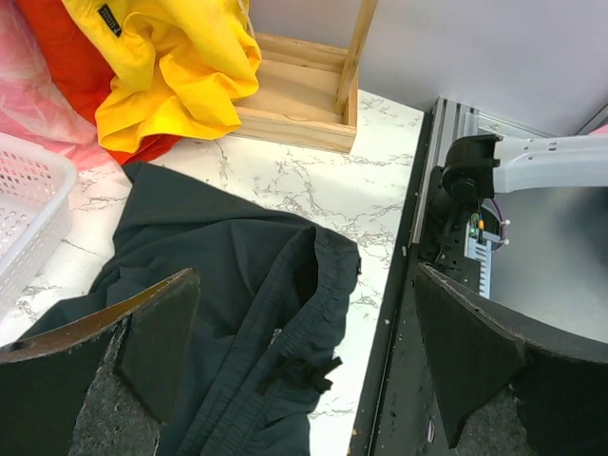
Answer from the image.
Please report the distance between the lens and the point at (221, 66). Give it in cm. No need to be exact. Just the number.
52
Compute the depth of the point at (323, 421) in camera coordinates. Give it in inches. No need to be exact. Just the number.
17
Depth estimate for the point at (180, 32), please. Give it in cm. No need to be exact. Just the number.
48
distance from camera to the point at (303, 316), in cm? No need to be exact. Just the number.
44
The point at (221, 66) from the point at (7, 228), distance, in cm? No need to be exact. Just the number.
36
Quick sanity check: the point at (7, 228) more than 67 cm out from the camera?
No
